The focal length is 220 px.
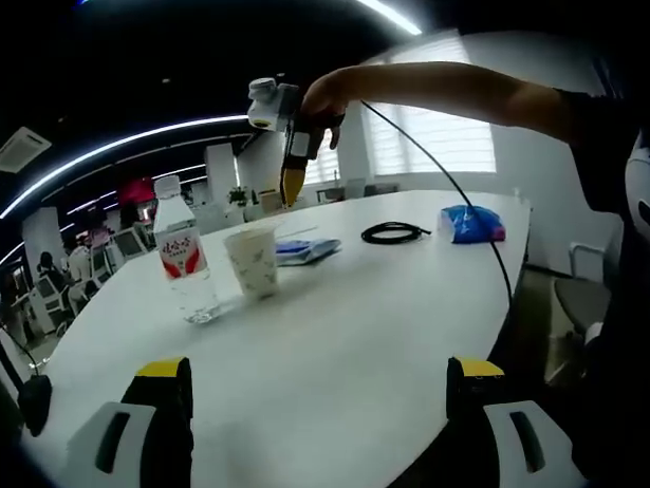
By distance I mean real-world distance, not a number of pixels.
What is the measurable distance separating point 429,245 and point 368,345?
0.936 feet

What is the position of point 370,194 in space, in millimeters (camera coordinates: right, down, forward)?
(526, -574, 2537)

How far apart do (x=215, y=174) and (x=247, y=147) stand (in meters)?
1.354

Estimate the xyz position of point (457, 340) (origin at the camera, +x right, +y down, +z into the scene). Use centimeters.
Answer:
(11.0, 7.8, 15.0)

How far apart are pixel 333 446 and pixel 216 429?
77 mm

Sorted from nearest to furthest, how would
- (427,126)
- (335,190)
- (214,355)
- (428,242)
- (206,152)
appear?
(214,355)
(428,242)
(427,126)
(335,190)
(206,152)

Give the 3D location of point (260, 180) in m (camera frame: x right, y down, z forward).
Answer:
(-1.747, -1.752, 5.777)

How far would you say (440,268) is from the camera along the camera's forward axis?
0.948 feet

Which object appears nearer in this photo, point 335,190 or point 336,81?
point 336,81

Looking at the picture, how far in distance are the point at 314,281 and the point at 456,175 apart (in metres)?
2.418

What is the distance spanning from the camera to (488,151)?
5.493 feet

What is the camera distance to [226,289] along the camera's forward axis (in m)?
0.319

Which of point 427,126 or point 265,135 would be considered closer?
point 427,126

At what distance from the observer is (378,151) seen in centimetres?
290.7

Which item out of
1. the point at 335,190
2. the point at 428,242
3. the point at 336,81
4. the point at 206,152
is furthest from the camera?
the point at 206,152

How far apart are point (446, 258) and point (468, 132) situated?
232.2 centimetres

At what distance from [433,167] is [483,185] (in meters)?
0.656

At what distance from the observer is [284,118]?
0.883 ft

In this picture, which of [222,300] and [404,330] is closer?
[404,330]

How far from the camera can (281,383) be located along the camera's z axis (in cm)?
13.8

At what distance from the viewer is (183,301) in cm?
21.2

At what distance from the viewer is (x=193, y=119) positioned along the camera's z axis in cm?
311.5

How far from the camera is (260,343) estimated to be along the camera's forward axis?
0.188 metres
